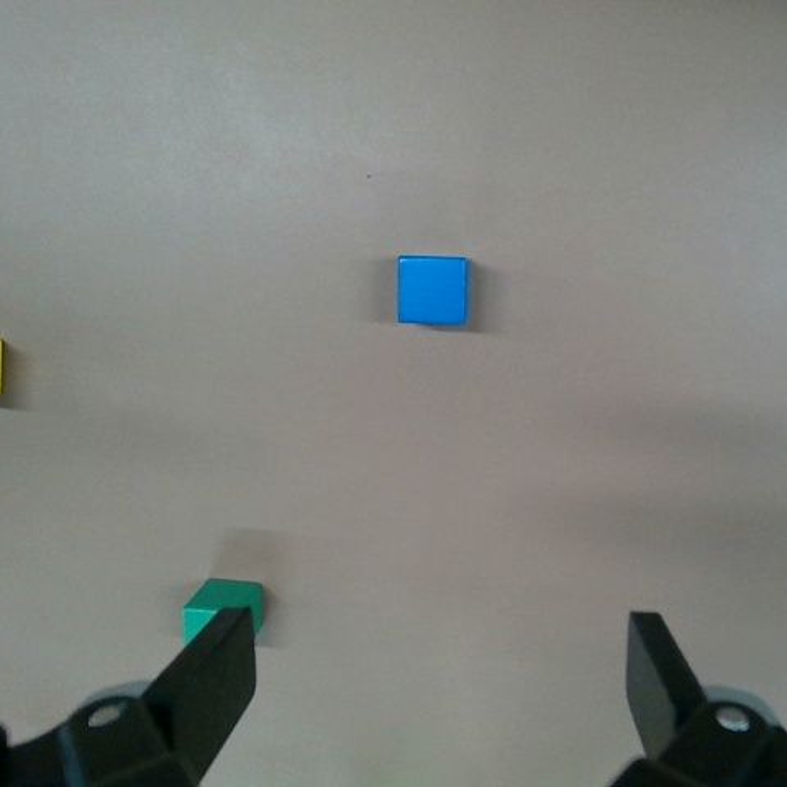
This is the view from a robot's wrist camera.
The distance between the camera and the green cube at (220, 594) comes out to 55.8 cm.
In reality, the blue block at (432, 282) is 4.9 cm wide.
